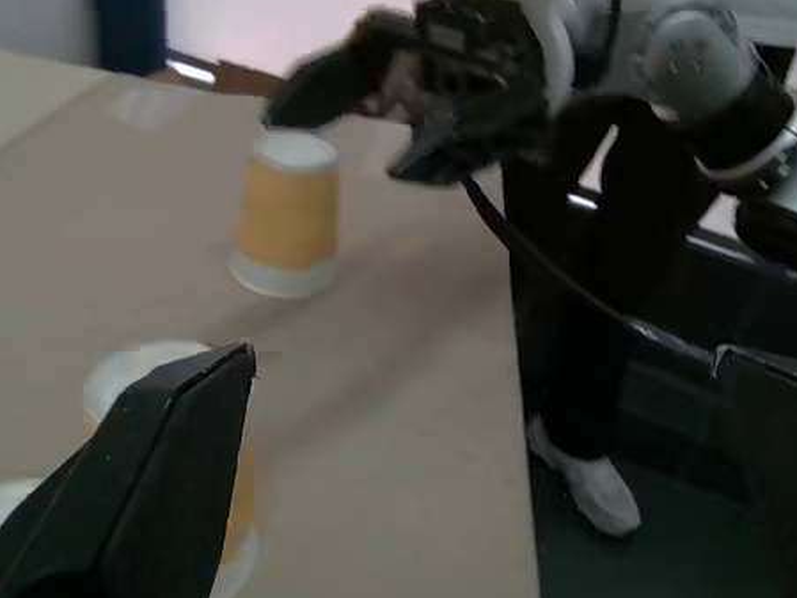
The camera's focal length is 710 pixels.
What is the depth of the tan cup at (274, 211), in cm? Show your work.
Real size ≈ 5.6 cm
Endpoints: (241, 205), (335, 224)
Apparent size = sqrt((335 - 241)^2 + (224 - 205)^2) = 96 px
Depth = focal length * real size / apparent size = 710 * 5.6 / 96 = 41.4 cm
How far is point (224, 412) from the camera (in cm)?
9.0
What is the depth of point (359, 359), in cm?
39.5
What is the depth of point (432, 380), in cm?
39.1
